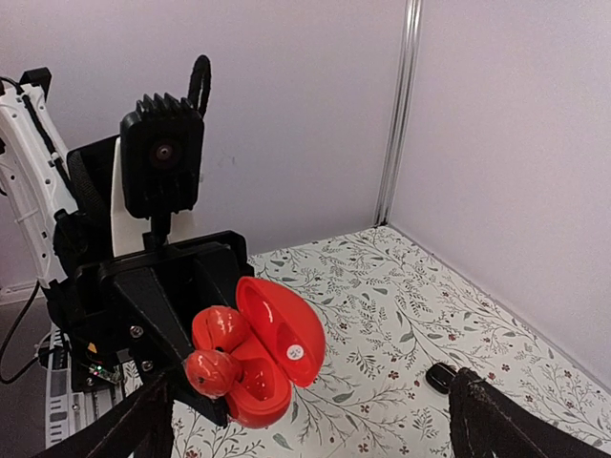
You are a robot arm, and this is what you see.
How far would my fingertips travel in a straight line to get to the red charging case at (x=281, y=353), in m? 0.018
